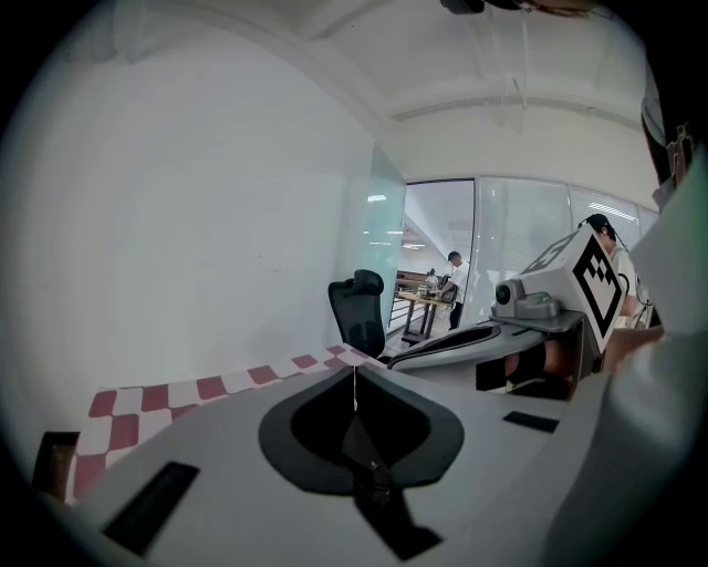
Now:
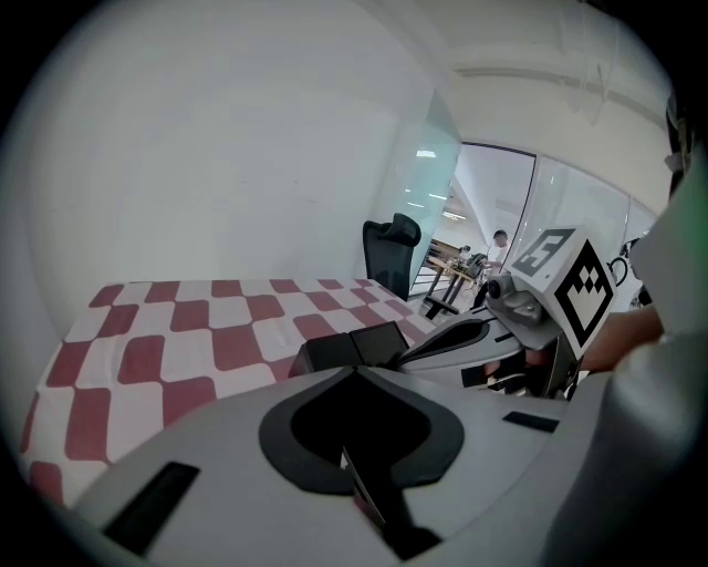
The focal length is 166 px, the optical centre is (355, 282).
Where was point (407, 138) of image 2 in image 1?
[356, 193]
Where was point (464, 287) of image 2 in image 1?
[438, 310]
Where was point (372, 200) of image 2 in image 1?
[332, 261]
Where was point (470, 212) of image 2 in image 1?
[426, 239]
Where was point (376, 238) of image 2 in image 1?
[343, 296]
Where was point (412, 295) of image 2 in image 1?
[390, 332]
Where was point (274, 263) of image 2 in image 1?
[249, 335]
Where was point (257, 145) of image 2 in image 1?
[216, 226]
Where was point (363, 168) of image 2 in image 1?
[320, 230]
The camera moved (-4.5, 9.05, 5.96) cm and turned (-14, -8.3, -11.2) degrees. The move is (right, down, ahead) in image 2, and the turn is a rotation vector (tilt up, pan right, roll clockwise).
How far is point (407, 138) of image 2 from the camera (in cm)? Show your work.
Same point in image 1: (356, 193)
Lens distortion: too large to triangulate
Depth by eye ~ 107.8 cm
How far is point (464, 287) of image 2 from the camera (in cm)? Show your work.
Same point in image 1: (438, 310)
Lens distortion: too large to triangulate
Depth by eye ~ 260.8 cm
